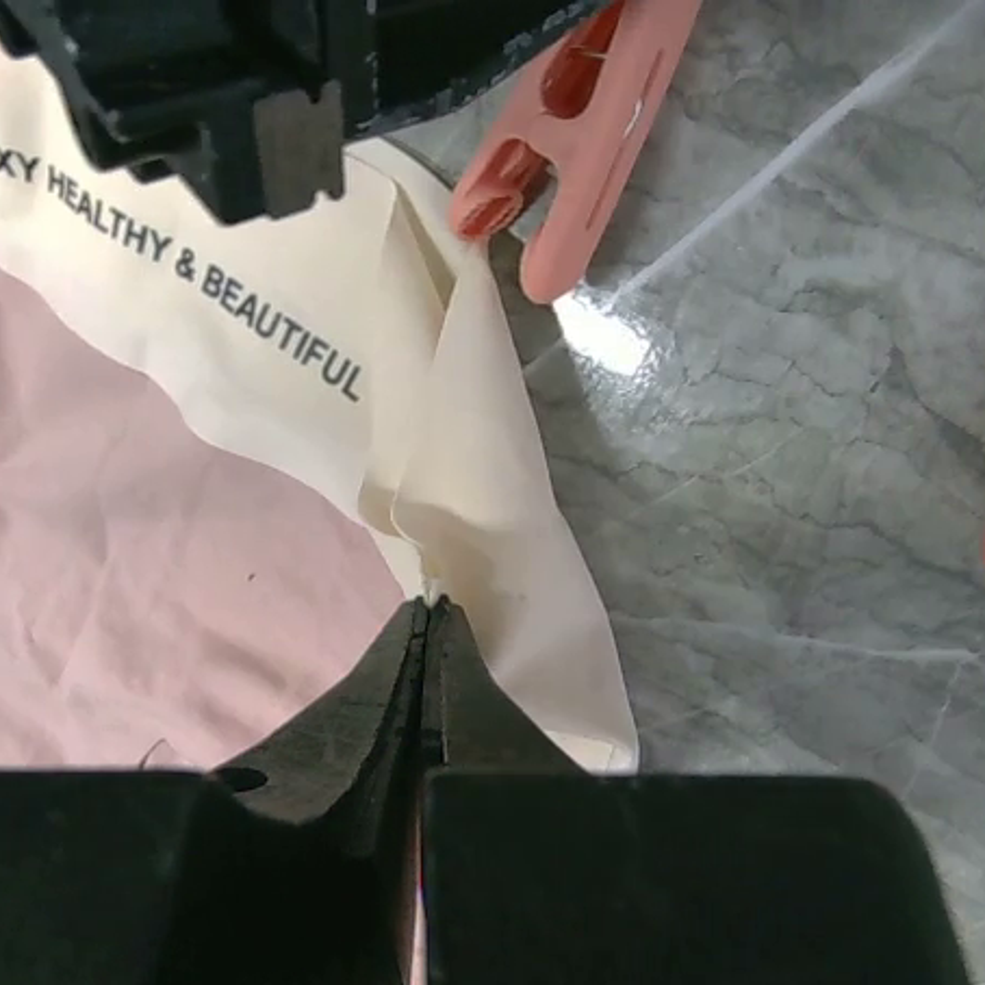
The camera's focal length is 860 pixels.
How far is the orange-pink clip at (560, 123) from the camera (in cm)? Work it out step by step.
True size ≈ 2.2 cm
Endpoints: (510, 100), (636, 159)
Size in pixels = √((636 − 510)² + (159 − 100)²) = 139 px
Distance from the camera = focal length × true size / size in pixels = 860 × 2.2 / 139 = 13.6 cm
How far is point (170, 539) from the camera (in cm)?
23.2
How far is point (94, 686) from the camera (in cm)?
26.9
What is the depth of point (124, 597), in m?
0.250
